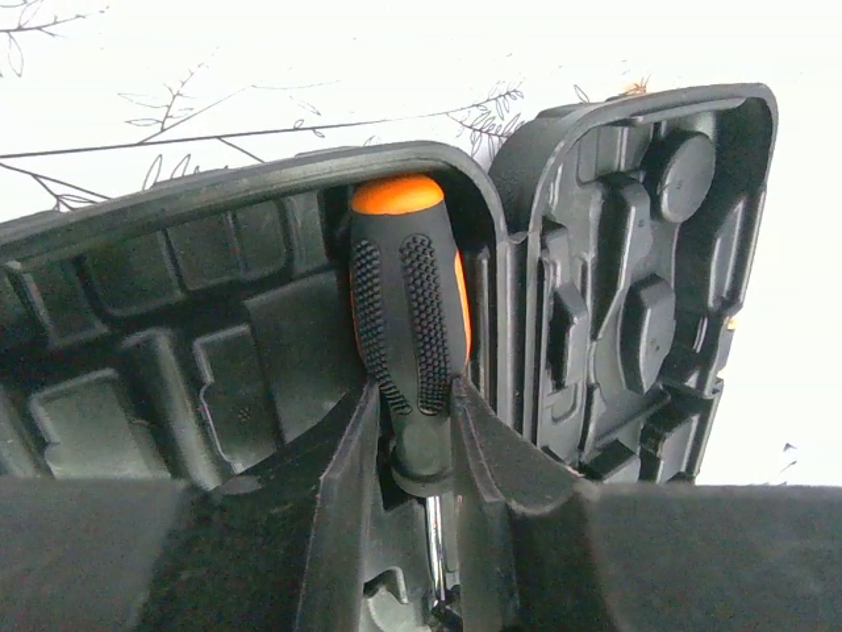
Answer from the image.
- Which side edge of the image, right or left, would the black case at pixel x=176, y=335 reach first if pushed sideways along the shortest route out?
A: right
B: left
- B
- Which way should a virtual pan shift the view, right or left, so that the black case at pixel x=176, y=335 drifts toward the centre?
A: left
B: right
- A
